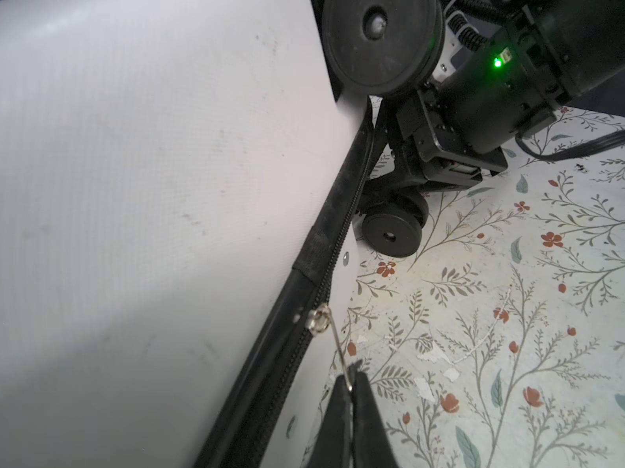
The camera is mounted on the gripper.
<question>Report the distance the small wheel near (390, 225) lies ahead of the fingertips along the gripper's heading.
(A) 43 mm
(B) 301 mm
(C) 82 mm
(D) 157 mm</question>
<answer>D</answer>
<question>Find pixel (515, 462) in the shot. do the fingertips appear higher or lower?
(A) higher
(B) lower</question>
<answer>A</answer>
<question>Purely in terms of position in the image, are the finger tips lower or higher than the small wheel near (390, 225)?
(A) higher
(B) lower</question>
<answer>B</answer>
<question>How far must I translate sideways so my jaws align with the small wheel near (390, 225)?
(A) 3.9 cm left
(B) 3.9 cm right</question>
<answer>B</answer>
